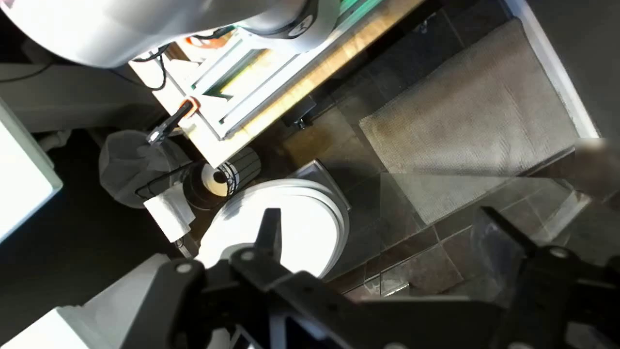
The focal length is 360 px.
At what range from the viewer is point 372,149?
1311mm

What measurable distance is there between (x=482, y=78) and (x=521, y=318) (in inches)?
49.86

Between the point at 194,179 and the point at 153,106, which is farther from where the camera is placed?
the point at 153,106

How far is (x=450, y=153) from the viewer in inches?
49.82

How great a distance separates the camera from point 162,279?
10.3 centimetres

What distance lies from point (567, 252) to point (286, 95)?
0.53 m

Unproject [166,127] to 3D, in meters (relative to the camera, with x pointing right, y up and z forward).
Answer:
(-0.242, 0.082, 0.590)

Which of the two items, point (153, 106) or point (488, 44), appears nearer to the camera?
point (488, 44)

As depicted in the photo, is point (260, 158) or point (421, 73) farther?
point (260, 158)

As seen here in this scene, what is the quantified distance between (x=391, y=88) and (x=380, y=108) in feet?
0.25

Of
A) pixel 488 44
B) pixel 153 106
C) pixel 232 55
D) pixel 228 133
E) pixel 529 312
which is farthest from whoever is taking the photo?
pixel 153 106

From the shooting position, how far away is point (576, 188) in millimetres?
1089

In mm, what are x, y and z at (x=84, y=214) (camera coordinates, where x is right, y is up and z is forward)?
(-738, -121, 1151)

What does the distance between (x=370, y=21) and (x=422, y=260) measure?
90.1 cm

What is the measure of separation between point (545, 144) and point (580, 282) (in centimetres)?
131.8

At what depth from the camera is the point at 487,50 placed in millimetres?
1153

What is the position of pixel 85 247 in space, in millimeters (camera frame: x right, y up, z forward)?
(-694, -217, 1087)

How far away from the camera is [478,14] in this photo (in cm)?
114.4

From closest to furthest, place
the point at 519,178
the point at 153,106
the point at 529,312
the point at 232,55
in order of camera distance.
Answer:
1. the point at 529,312
2. the point at 232,55
3. the point at 519,178
4. the point at 153,106

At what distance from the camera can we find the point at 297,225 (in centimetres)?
102.8

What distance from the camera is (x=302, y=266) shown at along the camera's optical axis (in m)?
1.06

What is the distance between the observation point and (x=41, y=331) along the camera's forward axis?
78.0 centimetres

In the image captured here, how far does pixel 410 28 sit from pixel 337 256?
776 millimetres
